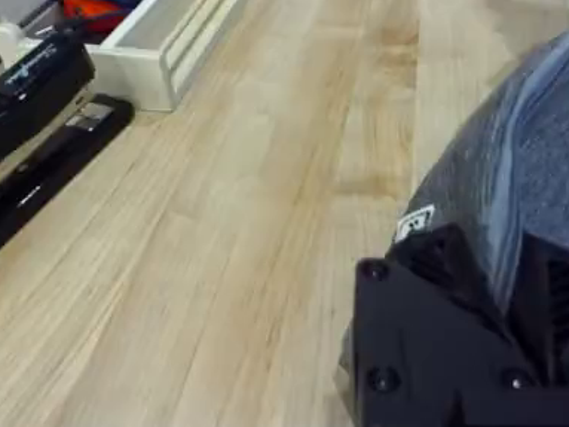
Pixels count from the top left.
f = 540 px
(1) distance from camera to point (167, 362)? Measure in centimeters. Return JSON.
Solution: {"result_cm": 25.0}
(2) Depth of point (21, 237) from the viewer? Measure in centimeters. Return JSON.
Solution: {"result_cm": 30.8}
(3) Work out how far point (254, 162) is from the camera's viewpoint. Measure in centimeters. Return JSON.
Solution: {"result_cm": 34.0}
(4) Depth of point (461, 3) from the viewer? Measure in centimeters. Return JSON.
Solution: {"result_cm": 48.0}
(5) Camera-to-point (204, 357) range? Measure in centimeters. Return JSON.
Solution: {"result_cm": 24.9}
